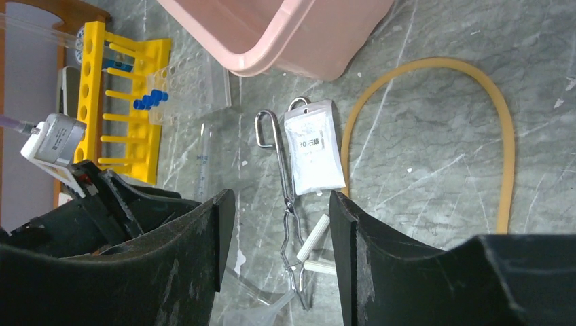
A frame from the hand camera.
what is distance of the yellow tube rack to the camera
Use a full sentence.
The camera sees the yellow tube rack at a depth of 0.490 m.
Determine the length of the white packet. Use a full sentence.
In the real world, the longest dimension of the white packet is about 0.095 m.
